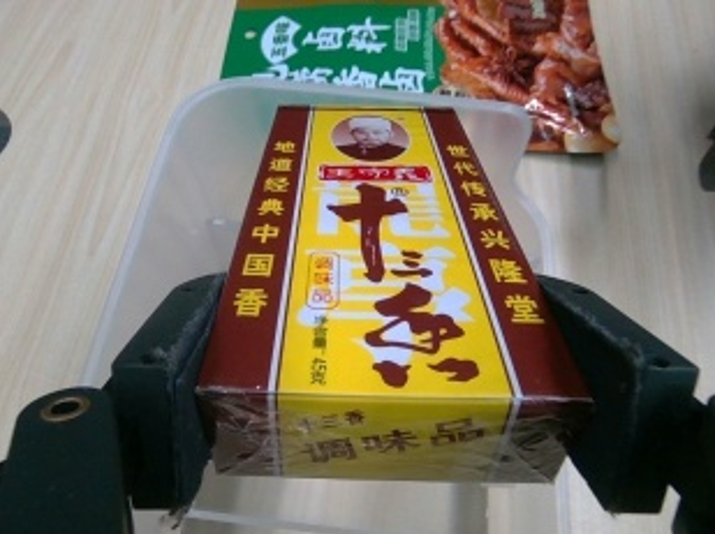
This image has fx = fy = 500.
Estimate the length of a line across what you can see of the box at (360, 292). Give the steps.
Physical span: about 5.6 cm
Endpoints: (225, 290), (542, 297)
Span in pixels = sqrt((542 - 225)^2 + (297 - 290)^2) = 317 px
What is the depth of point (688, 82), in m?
0.304
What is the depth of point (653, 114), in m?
0.293
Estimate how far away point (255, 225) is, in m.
0.103
